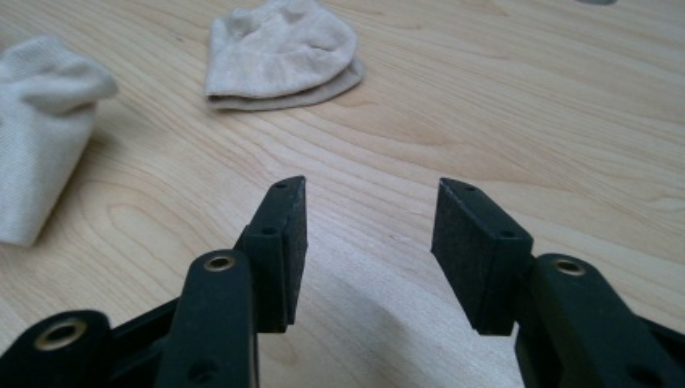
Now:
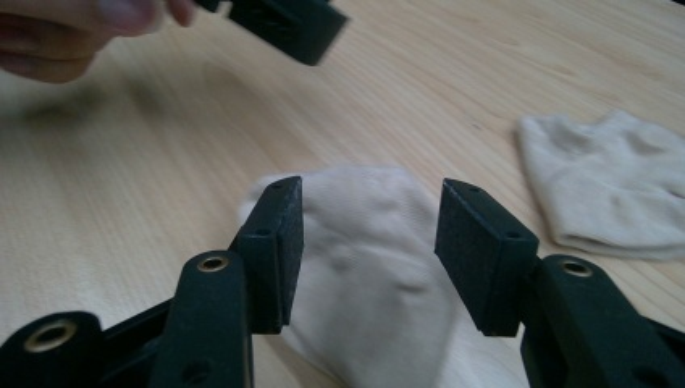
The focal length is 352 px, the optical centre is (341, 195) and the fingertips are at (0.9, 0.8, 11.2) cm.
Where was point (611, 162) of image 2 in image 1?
[266, 34]
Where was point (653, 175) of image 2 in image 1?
[297, 36]
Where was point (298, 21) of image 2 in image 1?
out of view
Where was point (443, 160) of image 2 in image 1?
[135, 71]
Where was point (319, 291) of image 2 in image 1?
out of view
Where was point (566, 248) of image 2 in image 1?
[226, 111]
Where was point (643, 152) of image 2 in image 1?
[292, 20]
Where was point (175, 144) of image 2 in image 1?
out of view
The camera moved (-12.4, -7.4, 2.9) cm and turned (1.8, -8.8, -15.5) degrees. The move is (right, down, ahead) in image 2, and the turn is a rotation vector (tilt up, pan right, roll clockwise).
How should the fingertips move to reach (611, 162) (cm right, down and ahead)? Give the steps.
Same point in image 1: (266, 34)
Lens distortion: small
Corrected for the turn = (266, 34) rotated by (-1.8, 8.8, 15.5) degrees = (364, 42)
Parallax in x = 364 − 611 = -247 px
Pixels from centre = 364 − 341 = 23 px
Depth = (focal length × move right − pixels from centre × move ahead) / parallax = (352 × (-12.4) − 23 × 2.9) / (-247) = (-4364.8 − 66.7) / (-247) = -4431.5 / (-247) = 17.9 cm
Right of the camera ≈ 13.9 cm
Down from the camera ≈ -1.7 cm
Offset = (right, down, depth) − fingertips = (13.9, -1.7, 17.9) − (0.9, 0.8, 11.2) = (13.0, -2.5, 6.7) cm
Between the fingers? no
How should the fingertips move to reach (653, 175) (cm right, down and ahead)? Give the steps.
Same point in image 1: (297, 36)
Lens distortion: small
Corrected for the turn = (297, 36) rotated by (-1.8, 8.8, 15.5) degrees = (393, 50)
Parallax in x = 393 − 653 = -260 px
Pixels from centre = 393 − 341 = 52 px
Depth = (focal length × move right − pixels from centre × move ahead) / parallax = (352 × (-12.4) − 52 × 2.9) / (-260) = (-4364.8 − 150.8) / (-260) = -4515.6 / (-260) = 17.4 cm
Right of the camera ≈ 15.6 cm
Down from the camera ≈ -1.0 cm
Offset = (right, down, depth) − fingertips = (15.6, -1.0, 17.4) − (0.9, 0.8, 11.2) = (14.7, -1.8, 6.2) cm
Between the fingers? no
